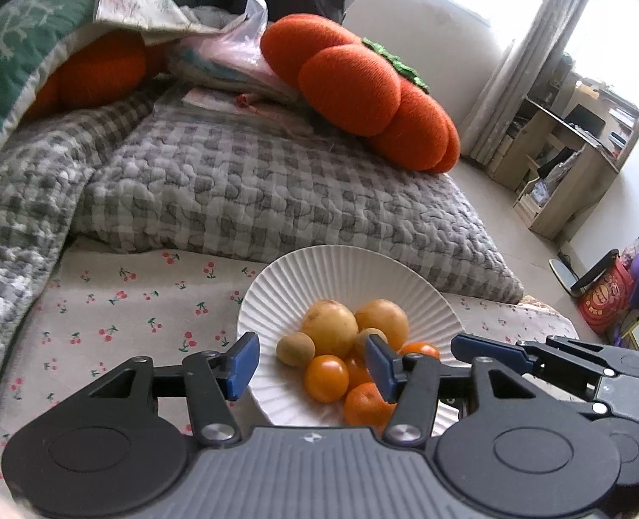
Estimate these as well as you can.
What margin of depth does the surface at <194, 140> have over the surface at <114, 354>? Answer in a sentence.
Answer:
The distance from the camera to the surface at <194, 140> exceeds that to the surface at <114, 354> by 11.3cm.
Depth comparison between the surface at <55, 266> and the surface at <498, 153>: which is farther? Answer in a sentence.
Answer:
As for the surface at <55, 266> and the surface at <498, 153>, the farther away is the surface at <498, 153>.
Please report the distance between the lens and the cherry-print cloth near <122, 312>. Answer in a sentence.
Answer:
The estimated depth of the cherry-print cloth near <122, 312> from the camera is 23.0cm.
Which of the surface at <378, 185> and the surface at <289, 1> is at the greater distance from the camera? Answer in a sentence.
Answer:
Ranking the surface at <378, 185> and the surface at <289, 1> by depth, the farther comes out as the surface at <289, 1>.
I want to know how far the surface at <519, 113> is from the camera. Answer in a sentence.
Answer:
In camera coordinates, the surface at <519, 113> has a depth of 179.9cm.
dist the cherry-print cloth near <122, 312> to the surface at <498, 153>? Answer in a sentence.
Answer:
The segment joining the cherry-print cloth near <122, 312> and the surface at <498, 153> has a length of 247.1cm.
